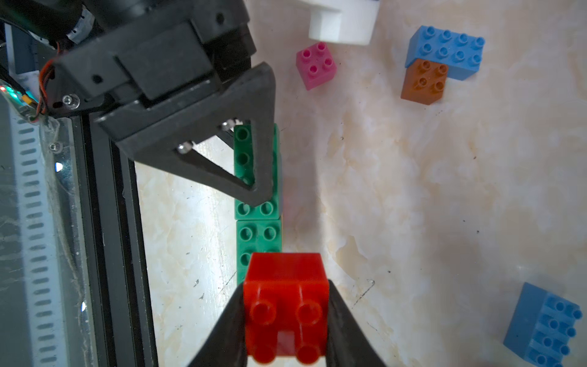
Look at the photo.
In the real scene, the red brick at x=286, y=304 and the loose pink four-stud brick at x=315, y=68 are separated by 19.4 cm, point to point.
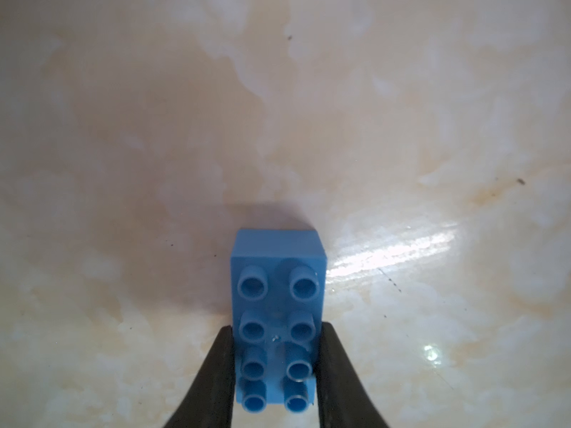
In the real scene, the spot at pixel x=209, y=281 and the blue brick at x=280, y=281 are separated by 3.7 cm, point to point.
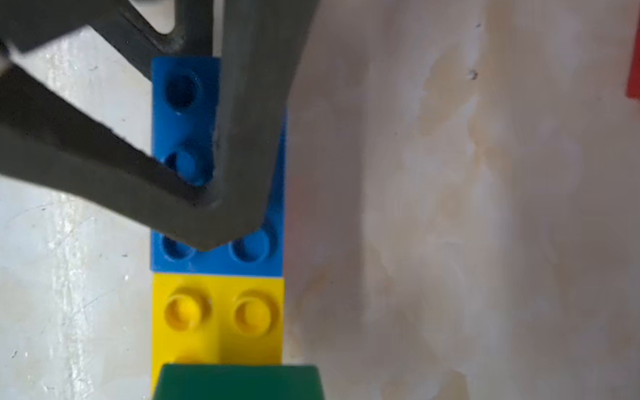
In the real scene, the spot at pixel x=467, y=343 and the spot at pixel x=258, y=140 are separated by 13.3 cm, point to point.
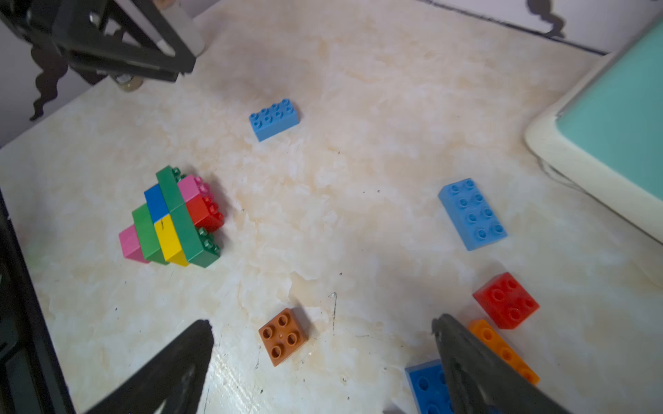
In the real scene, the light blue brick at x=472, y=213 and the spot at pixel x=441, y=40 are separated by 30.8 cm, point to point.
